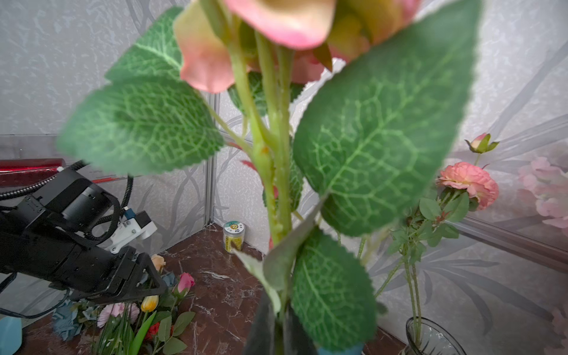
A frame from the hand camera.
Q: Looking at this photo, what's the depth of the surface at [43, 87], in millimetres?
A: approx. 425 mm
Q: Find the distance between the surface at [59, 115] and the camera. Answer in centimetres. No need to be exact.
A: approx. 46 cm
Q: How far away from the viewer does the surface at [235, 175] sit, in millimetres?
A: approx. 830 mm
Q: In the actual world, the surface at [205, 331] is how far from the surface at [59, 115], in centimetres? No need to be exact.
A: approx. 60 cm
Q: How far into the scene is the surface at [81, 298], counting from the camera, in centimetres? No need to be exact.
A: approx. 30 cm
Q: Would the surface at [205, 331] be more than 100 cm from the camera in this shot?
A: no
